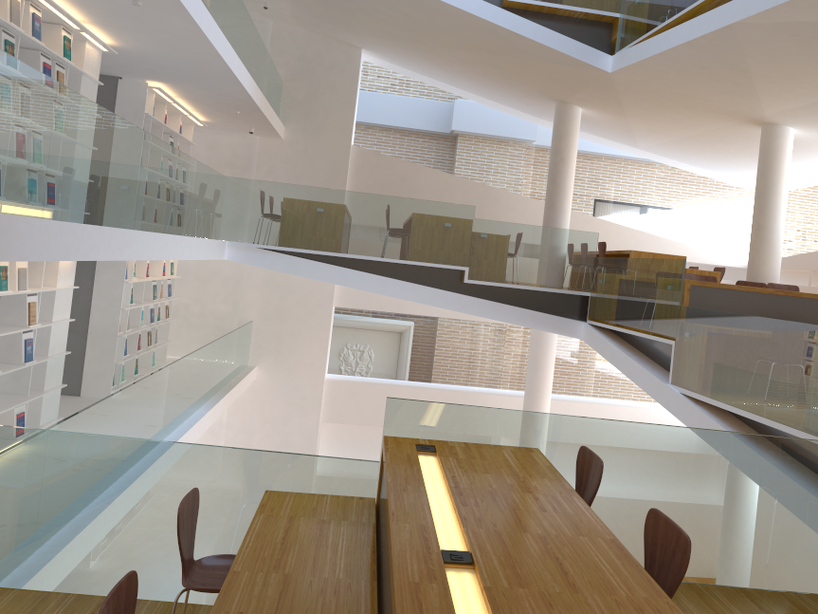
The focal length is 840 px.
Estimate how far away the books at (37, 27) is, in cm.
689.3
